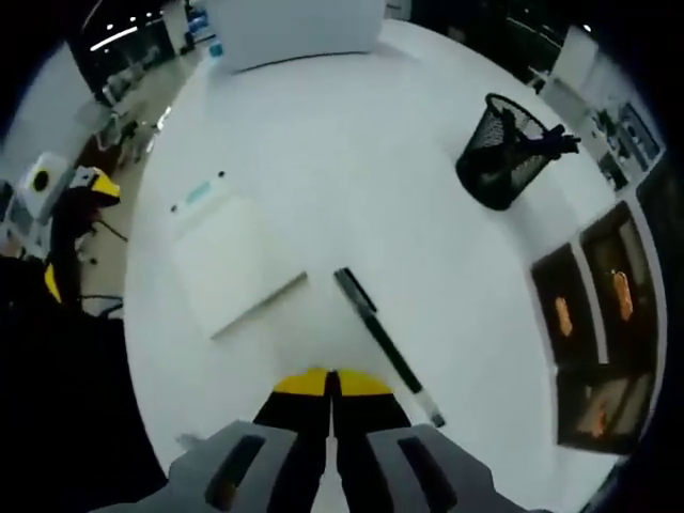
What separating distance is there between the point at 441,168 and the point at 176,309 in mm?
296

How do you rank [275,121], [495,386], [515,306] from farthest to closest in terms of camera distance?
[275,121]
[515,306]
[495,386]

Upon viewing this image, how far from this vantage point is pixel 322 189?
0.199m

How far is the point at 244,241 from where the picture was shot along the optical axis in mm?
165

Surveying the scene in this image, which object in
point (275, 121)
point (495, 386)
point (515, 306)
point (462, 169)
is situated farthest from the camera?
point (275, 121)

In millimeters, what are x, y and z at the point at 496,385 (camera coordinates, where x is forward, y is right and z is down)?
(134, 135, 102)

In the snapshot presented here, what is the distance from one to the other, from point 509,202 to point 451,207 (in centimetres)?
7.7

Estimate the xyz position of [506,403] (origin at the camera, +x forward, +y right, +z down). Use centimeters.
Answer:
(12.6, 14.9, 12.2)

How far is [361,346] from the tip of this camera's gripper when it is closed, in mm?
25

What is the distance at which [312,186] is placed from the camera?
20.0cm

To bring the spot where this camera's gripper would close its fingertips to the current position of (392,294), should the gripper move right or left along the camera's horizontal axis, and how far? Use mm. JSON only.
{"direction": "right", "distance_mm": 31}

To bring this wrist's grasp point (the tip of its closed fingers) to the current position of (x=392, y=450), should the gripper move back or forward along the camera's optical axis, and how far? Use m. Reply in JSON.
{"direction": "back", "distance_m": 0.082}

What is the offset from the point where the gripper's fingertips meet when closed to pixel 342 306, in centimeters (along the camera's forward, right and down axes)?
(3.4, -0.6, -2.5)

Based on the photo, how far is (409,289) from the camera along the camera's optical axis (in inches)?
6.52

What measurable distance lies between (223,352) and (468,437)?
0.210 meters

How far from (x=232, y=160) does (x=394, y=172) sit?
0.177 m

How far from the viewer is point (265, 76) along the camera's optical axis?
12.17 inches

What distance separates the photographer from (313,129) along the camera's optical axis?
0.762 ft

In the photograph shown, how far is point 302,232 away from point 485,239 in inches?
6.66

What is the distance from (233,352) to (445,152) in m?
0.295

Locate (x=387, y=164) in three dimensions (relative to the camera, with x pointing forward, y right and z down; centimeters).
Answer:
(21.1, 5.3, -10.2)

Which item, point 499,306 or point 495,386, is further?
point 499,306

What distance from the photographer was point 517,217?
19.0 cm

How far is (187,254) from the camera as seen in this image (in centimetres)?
16.1

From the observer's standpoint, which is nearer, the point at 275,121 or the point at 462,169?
the point at 462,169

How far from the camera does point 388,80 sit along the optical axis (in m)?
0.291
